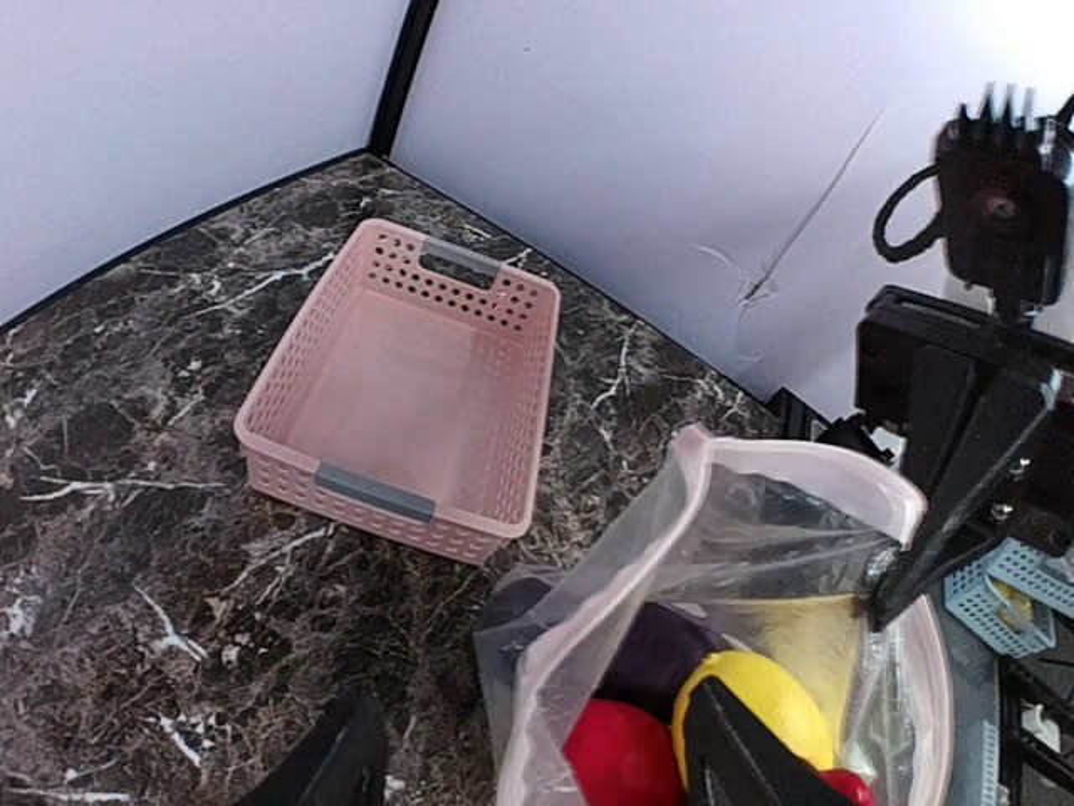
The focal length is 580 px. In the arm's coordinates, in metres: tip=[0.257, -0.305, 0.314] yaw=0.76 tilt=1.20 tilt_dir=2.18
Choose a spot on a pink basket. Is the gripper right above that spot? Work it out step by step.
Pink basket: at (390, 418)
Going straight down, the gripper lands at: (364, 796)
Offset right in the picture: about -0.019 m (as if seen from straight overhead; perspective puts the point's pixel right of the landing spot)
Offset up in the picture: about 0.308 m
Picture right, in the arm's axes = (cos(yaw), sin(yaw)) = (cos(0.76), sin(0.76)) = (0.725, 0.689)
Picture up, in the arm's axes = (-sin(yaw), cos(yaw)) = (-0.689, 0.725)
Move = offset right * picture right + offset up * picture up = -0.019 * (0.725, 0.689) + 0.308 * (-0.689, 0.725) = (-0.226, 0.210) m
Goal = tip + move = (0.257, -0.305) + (-0.226, 0.210) = (0.031, -0.095) m
Distance to move = sqrt((-0.226)^2 + 0.210^2) = 0.309 m
Lined up (within 0.02 m)? 0.309 >= 0.02, so no
